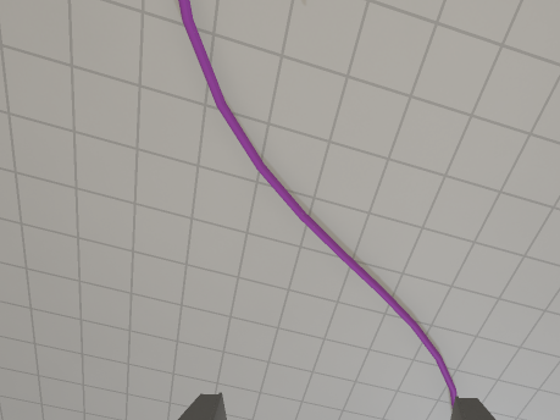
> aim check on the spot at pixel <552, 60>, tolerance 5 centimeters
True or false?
False.
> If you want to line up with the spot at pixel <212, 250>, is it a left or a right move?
Left.
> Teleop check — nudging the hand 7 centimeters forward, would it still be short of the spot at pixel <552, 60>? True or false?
False.
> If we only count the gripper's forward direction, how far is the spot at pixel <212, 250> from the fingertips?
About 5.1 centimeters.
